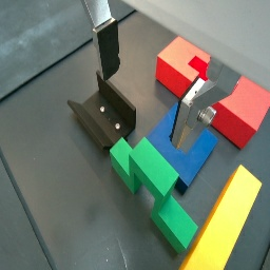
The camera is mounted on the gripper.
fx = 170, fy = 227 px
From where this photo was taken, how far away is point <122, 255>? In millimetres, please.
253 mm
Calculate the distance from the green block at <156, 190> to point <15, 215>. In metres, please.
0.234 m
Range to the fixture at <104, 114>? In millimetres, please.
365 mm
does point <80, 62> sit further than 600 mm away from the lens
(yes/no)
no
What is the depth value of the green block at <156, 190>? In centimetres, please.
20.2 cm
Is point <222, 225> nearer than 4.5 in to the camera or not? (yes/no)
no
